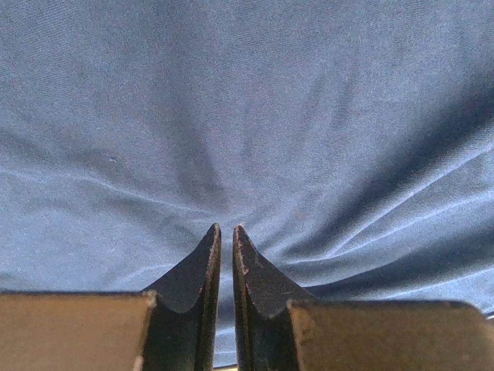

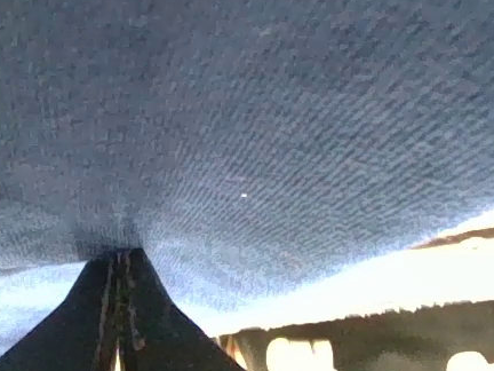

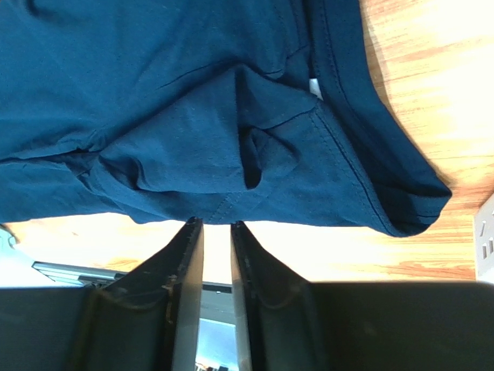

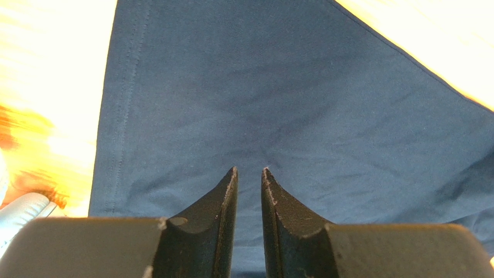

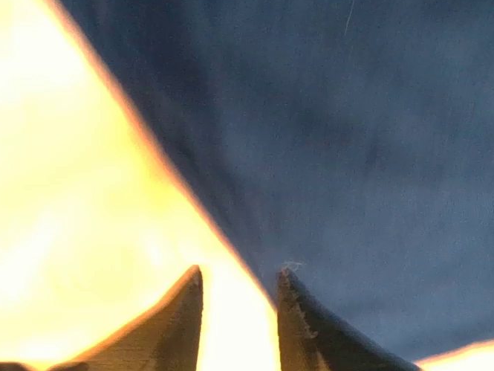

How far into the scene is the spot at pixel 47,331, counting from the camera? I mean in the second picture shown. about 93 millimeters
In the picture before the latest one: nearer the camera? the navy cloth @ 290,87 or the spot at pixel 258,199 the navy cloth @ 290,87
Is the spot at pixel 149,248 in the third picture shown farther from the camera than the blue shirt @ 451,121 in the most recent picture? yes
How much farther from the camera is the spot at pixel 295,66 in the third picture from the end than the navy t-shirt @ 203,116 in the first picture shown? 41 millimeters
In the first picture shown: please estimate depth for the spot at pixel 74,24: about 108 millimeters
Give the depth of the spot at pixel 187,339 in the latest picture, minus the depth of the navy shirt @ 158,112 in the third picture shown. -123 millimeters
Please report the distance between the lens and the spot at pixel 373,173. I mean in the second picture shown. about 112 millimeters
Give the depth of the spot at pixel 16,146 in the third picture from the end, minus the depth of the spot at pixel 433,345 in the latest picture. 106 millimeters
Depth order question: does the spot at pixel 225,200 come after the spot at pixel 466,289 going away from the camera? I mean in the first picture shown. no
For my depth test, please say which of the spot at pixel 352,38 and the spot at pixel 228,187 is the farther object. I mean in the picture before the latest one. the spot at pixel 352,38
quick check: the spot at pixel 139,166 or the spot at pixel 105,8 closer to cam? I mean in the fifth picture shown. the spot at pixel 105,8
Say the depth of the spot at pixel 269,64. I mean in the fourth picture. about 190 millimeters
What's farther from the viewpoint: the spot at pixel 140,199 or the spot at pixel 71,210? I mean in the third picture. the spot at pixel 71,210
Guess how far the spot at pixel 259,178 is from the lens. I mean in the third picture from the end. about 219 millimeters
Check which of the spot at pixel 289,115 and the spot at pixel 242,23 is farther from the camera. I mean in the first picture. the spot at pixel 289,115
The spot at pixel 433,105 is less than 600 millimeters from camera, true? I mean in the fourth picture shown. yes
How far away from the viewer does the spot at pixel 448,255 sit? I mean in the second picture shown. about 278 millimeters
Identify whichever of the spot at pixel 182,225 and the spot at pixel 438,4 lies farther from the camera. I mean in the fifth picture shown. the spot at pixel 182,225
